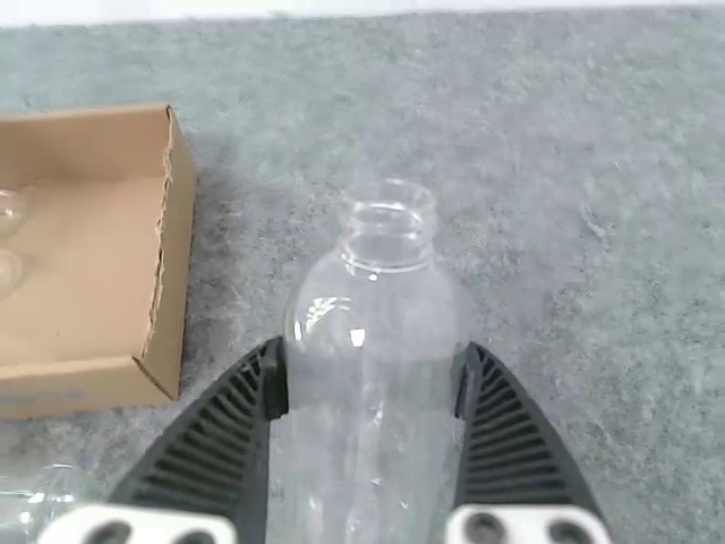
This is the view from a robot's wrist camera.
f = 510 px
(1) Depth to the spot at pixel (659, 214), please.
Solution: 0.330m.
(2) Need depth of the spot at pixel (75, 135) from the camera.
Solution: 0.291m.
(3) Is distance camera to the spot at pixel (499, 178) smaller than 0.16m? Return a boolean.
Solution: False
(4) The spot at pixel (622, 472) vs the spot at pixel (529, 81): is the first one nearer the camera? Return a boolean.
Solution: True
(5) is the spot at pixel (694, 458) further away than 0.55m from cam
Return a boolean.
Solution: False
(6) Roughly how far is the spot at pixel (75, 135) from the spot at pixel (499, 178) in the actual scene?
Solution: 0.262m.
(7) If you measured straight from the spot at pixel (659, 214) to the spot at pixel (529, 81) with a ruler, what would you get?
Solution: 0.152m.
